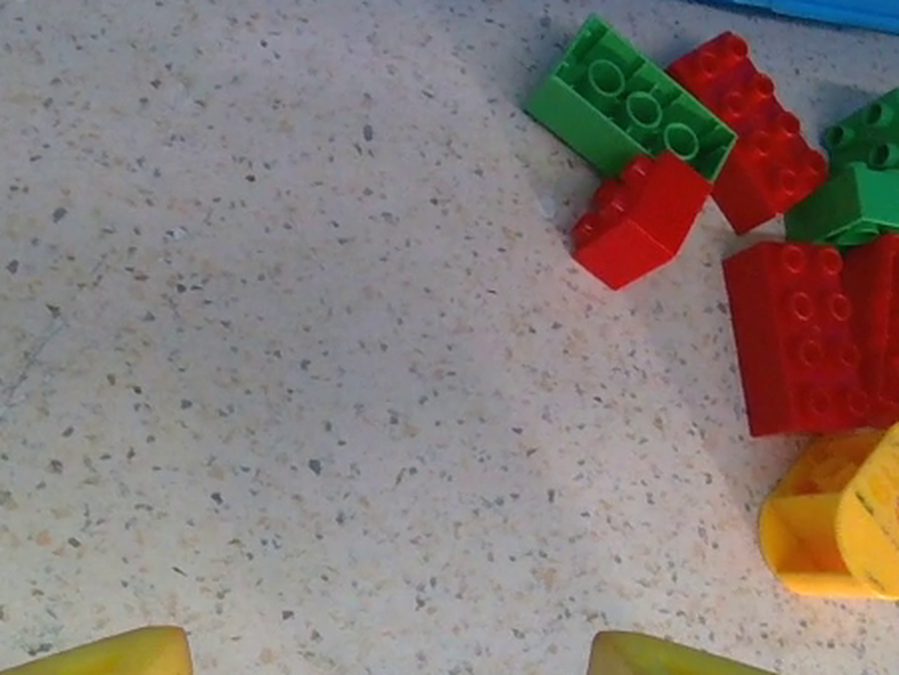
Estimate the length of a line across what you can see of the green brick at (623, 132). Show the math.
True size ~ 3.7 cm
Opposite edges: (597, 166), (668, 77)
Apparent size = sqrt((668 - 597)**2 + (166 - 77)**2) = 114 px
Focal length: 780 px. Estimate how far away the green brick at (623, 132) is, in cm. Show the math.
Depth = focal length * true size / apparent size = 780 * 3.7 / 114 = 25.3 cm
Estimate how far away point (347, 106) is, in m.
0.241
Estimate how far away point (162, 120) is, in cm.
22.2
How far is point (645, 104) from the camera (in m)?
0.252
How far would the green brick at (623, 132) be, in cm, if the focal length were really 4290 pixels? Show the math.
Depth = focal length * true size / apparent size = 4290 * 3.7 / 114 = 139.2 cm
